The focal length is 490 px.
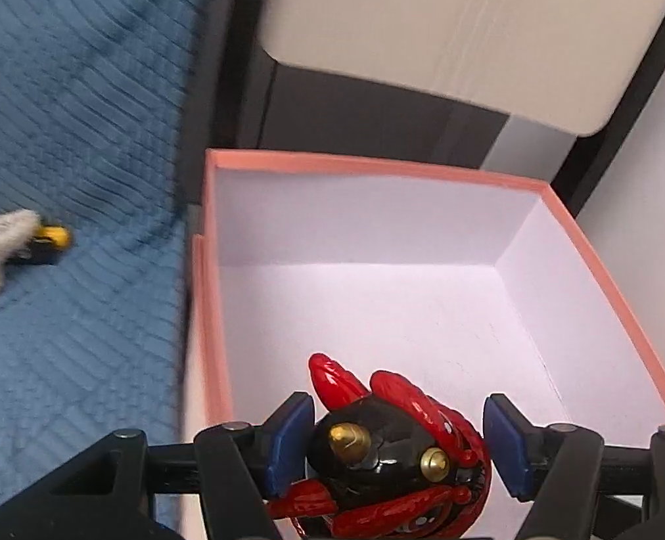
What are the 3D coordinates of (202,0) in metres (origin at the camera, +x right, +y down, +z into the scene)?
(-0.094, -0.182, 0.291)

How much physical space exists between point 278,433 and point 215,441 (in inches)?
0.70

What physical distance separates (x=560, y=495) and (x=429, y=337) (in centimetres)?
37.4

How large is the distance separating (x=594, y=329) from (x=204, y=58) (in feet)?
1.284

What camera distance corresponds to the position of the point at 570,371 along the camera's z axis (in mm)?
418

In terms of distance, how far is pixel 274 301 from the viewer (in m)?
0.424

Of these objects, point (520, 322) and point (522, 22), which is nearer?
point (522, 22)

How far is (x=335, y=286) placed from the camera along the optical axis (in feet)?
1.484

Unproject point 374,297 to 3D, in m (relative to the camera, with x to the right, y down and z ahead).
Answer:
(0.039, 0.025, 0.454)

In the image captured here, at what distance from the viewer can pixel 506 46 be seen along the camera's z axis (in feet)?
1.081

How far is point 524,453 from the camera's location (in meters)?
0.099

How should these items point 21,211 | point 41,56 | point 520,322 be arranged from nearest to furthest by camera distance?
1. point 41,56
2. point 21,211
3. point 520,322

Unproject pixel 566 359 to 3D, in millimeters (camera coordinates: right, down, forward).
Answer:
(220, 84, 423)

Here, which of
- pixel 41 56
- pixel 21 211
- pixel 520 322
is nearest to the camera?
pixel 41 56

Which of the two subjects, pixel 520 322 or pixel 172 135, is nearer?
pixel 172 135

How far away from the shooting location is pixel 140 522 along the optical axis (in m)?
0.063

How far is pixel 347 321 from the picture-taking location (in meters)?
0.429

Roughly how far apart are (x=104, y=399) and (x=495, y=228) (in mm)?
390

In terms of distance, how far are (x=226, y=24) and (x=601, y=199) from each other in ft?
1.555

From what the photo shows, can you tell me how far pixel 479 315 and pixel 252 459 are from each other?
0.405m

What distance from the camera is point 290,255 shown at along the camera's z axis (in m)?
0.446

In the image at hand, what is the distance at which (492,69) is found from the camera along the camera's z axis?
1.131 ft
